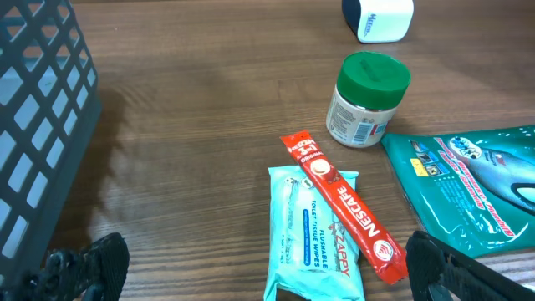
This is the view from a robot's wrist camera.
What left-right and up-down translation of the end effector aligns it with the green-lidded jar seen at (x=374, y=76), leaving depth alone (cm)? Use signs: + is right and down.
[9.9, -2.3]
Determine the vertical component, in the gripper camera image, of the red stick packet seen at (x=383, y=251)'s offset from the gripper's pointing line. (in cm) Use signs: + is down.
8.2
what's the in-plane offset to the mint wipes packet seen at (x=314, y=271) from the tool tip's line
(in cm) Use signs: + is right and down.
[3.3, 8.6]
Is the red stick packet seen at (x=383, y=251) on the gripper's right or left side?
right
